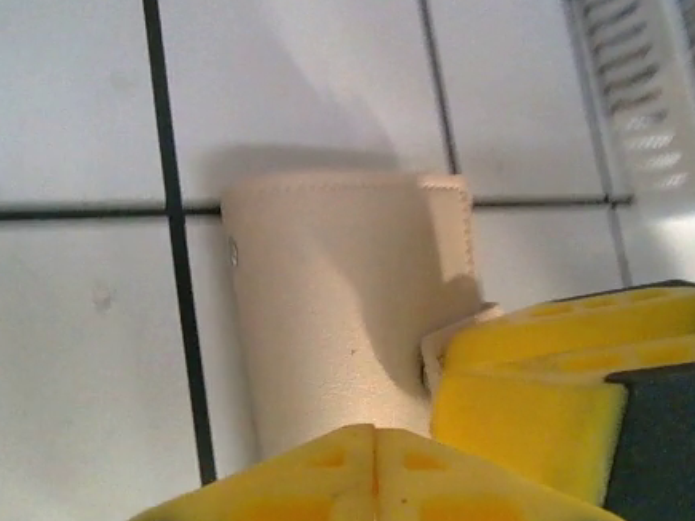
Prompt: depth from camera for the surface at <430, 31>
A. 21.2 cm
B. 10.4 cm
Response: A

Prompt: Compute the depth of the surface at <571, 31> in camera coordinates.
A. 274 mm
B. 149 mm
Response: A

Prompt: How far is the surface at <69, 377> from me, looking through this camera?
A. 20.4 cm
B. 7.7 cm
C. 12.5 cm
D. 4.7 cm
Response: C

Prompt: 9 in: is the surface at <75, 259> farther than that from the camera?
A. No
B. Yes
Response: A

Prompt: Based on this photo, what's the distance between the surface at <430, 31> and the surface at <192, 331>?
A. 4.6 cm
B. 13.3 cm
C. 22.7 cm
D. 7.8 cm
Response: B

